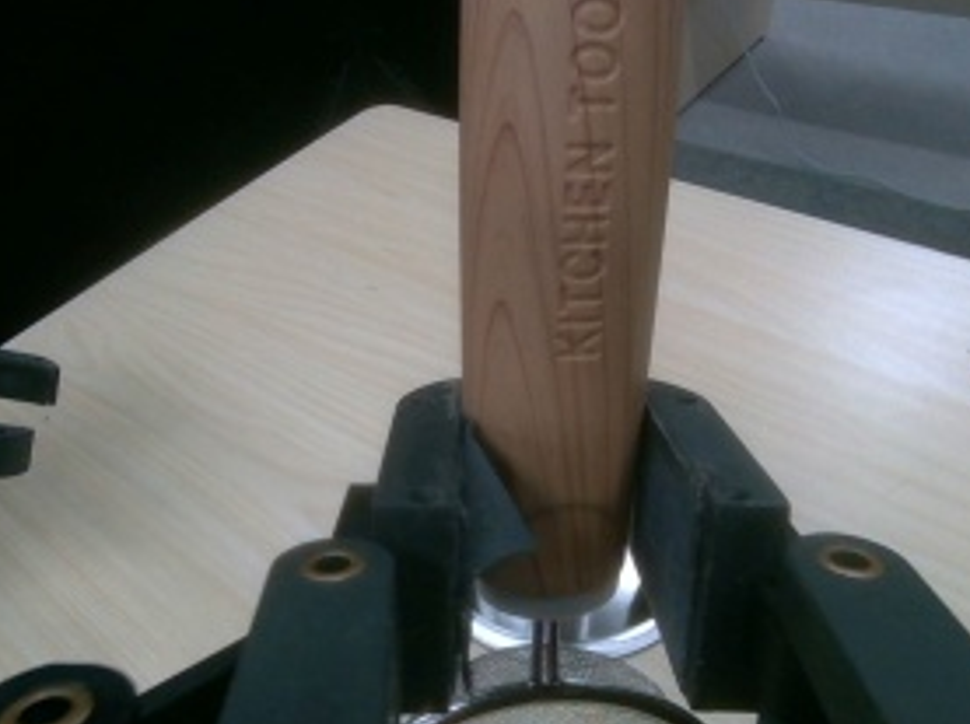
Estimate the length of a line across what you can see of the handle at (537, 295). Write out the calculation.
Physical span ~ 2.2 cm
Opposite edges: (463, 295), (656, 295)
Span in pixels = 656 - 463 = 193 px
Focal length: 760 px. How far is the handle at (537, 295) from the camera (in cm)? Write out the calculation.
Depth = focal length * physical span / span in pixels = 760 * 2.2 / 193 = 8.7 cm
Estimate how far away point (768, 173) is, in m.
1.822
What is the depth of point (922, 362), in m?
0.404
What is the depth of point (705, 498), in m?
0.075
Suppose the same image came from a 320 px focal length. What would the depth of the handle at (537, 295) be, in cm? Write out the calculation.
Depth = focal length * physical span / span in pixels = 320 * 2.2 / 193 = 3.6 cm
